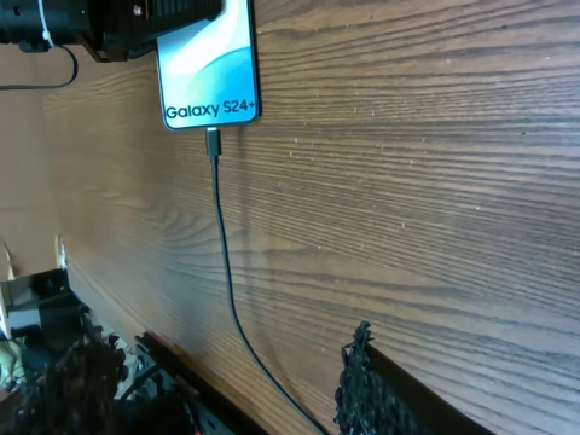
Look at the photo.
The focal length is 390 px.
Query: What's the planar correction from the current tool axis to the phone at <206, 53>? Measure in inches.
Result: Go 1.0 in left and 2.3 in up.
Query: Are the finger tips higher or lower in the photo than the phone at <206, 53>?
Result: In the photo, the finger tips appear lower than the phone at <206, 53>.
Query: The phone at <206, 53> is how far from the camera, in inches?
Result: Maybe 12.6 in.
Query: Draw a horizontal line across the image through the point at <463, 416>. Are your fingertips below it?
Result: No.
